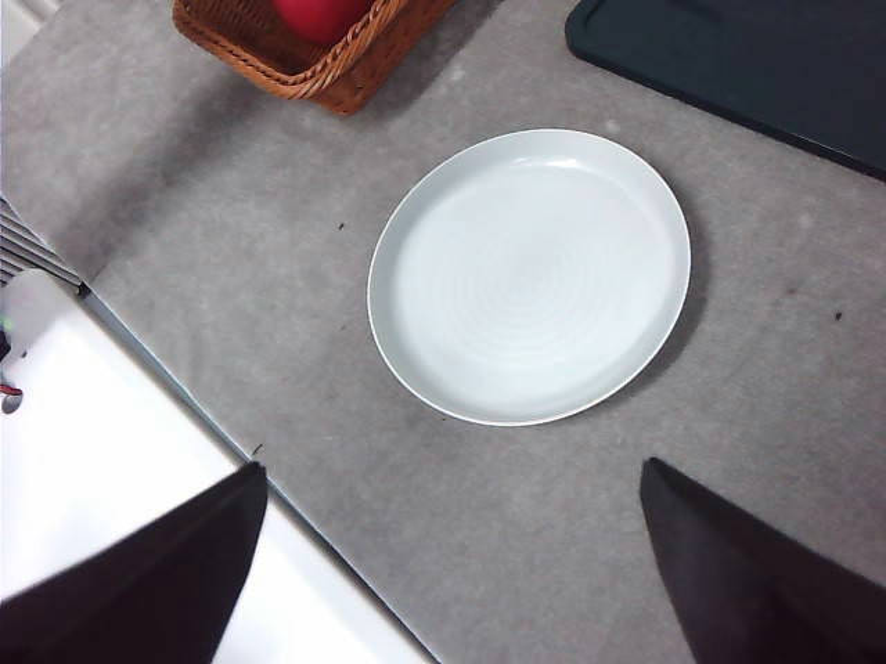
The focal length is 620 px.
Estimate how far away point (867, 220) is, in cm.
31.8
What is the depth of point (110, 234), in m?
0.503
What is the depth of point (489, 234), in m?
0.384
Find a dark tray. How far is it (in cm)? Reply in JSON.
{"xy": [748, 62], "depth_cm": 36.8}
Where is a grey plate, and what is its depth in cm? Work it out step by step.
Pixel: (530, 275)
Endpoints: (379, 352), (678, 203)
Size in pixels = √((678 − 379)² + (352 − 203)²) = 334 px
True size ≈ 18.4 cm
Distance from the camera = focal length × true size / size in pixels = 620 × 18.4 / 334 = 34.2 cm
